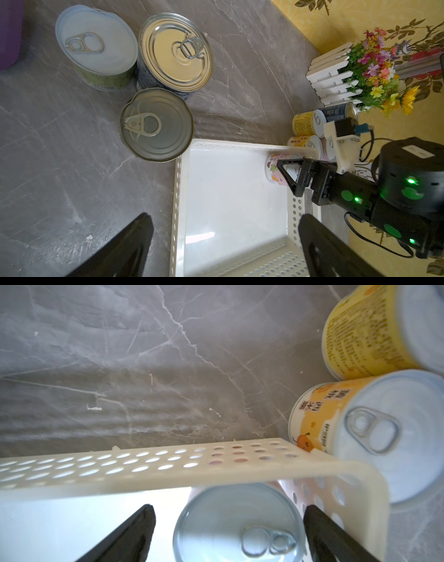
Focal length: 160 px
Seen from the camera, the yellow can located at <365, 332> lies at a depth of 10 cm.
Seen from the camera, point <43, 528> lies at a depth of 15 cm.
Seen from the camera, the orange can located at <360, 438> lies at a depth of 9 cm.
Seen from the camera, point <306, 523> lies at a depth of 9 cm.
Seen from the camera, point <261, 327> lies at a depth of 13 cm.
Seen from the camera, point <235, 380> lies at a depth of 14 cm.
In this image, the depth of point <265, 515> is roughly 9 cm.
